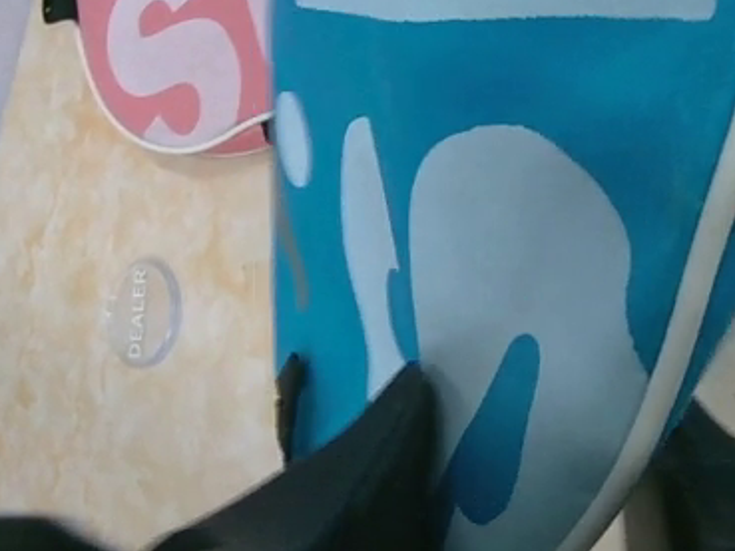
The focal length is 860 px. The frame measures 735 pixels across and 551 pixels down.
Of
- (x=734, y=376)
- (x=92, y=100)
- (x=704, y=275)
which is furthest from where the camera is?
(x=92, y=100)

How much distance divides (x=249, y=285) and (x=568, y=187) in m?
0.298

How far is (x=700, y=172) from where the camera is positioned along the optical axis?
0.089 m

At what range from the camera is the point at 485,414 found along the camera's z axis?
4.50 inches

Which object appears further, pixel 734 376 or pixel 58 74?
pixel 58 74

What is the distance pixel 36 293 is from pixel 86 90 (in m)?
0.112

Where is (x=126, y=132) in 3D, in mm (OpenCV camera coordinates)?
(-107, -65, 419)

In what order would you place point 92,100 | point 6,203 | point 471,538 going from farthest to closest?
1. point 6,203
2. point 92,100
3. point 471,538

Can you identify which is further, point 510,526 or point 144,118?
point 144,118

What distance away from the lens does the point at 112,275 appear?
459 millimetres

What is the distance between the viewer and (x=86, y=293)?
472 mm

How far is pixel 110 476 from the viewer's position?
1.456ft

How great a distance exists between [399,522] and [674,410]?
0.035m

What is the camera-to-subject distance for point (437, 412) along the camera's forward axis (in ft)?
0.401

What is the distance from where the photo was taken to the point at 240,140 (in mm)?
376

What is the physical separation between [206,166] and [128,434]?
133mm

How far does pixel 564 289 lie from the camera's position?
103 mm

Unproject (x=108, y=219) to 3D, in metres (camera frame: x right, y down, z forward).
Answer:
(-0.127, -0.028, 0.465)

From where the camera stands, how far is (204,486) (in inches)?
15.70

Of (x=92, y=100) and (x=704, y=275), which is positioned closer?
(x=704, y=275)

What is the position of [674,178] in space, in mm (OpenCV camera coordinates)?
(34, -11, 92)

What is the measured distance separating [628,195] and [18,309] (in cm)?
46.9

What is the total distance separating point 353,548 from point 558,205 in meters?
0.047
